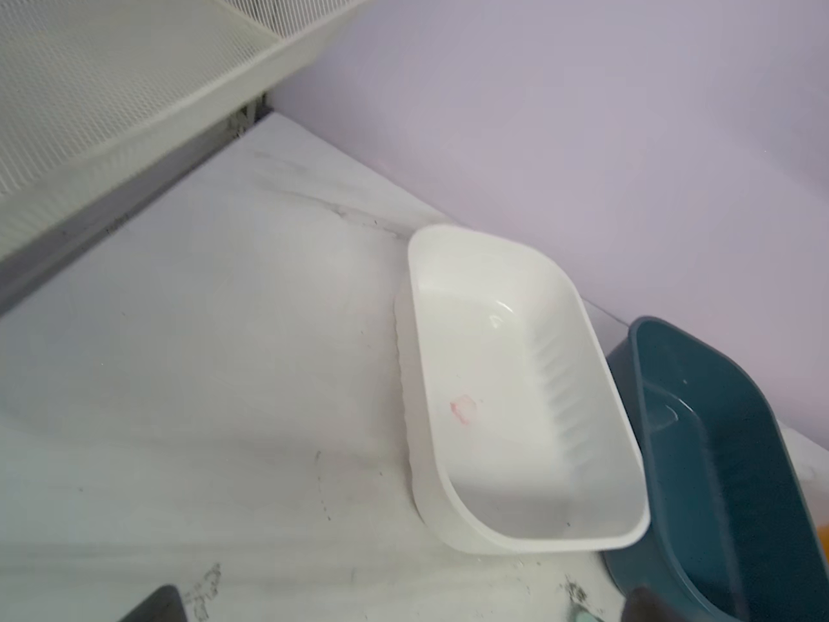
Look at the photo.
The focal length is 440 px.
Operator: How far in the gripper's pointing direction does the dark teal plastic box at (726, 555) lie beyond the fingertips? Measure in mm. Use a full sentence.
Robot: The approach depth from the fingertips to the dark teal plastic box at (726, 555) is about 199 millimetres.
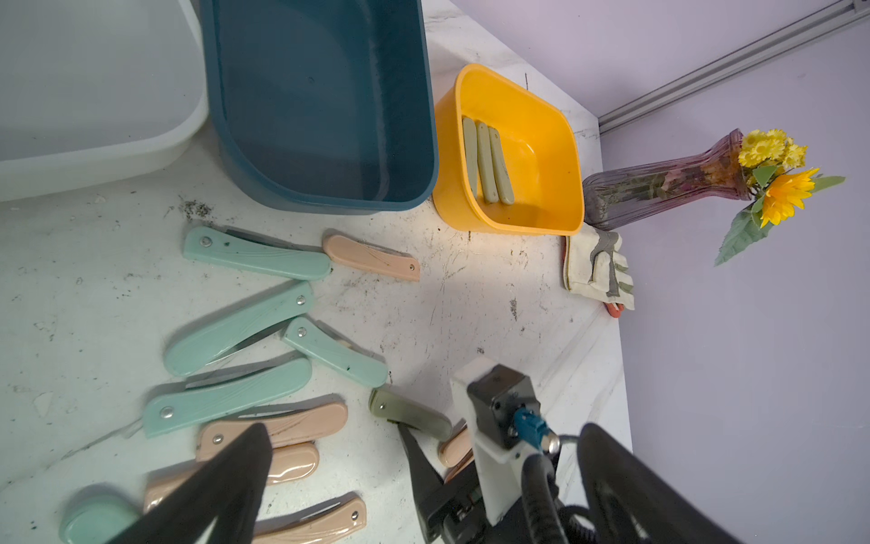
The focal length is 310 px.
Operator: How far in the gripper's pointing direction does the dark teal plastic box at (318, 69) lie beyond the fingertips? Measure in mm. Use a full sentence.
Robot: The approach depth from the fingertips to the dark teal plastic box at (318, 69) is about 258 millimetres.
